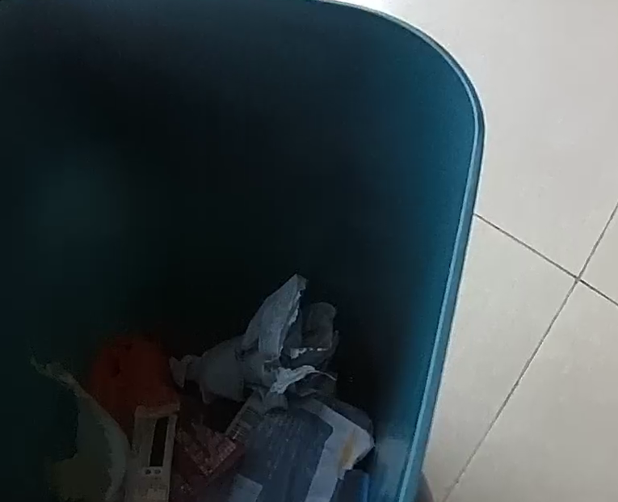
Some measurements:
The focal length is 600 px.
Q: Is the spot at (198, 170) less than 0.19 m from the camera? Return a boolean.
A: false
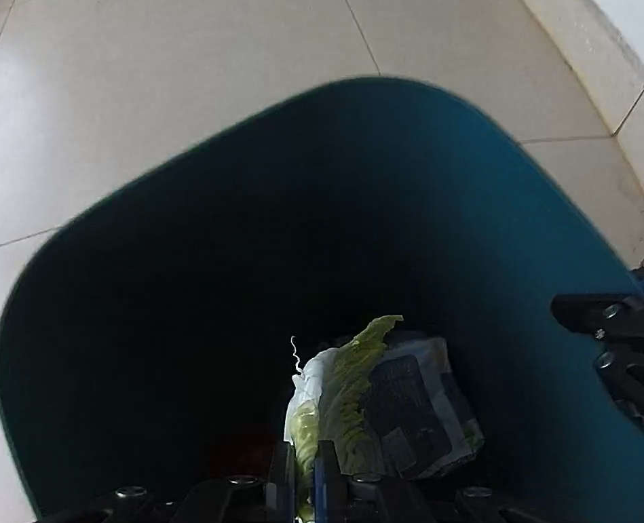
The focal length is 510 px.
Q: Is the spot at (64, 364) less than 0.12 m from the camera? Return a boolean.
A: false
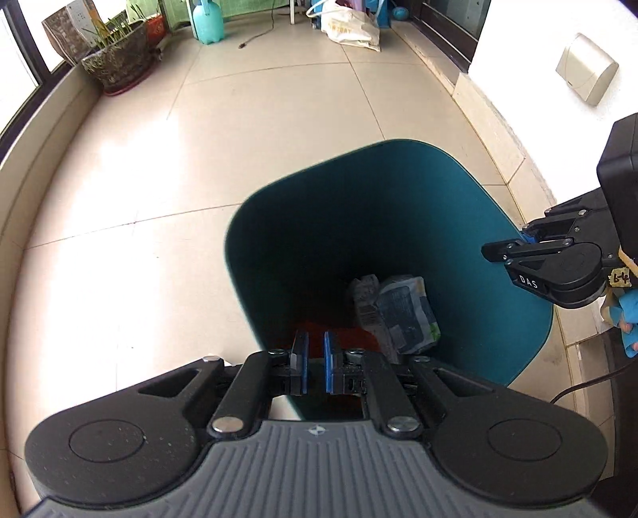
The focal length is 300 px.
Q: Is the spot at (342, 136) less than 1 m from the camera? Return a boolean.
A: true
